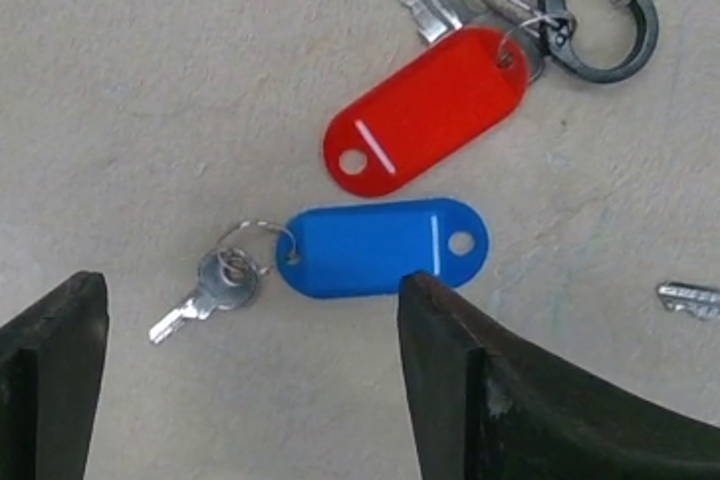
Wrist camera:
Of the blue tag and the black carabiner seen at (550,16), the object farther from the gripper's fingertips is the black carabiner.
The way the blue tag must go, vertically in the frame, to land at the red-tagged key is up.
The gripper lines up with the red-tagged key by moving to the right.
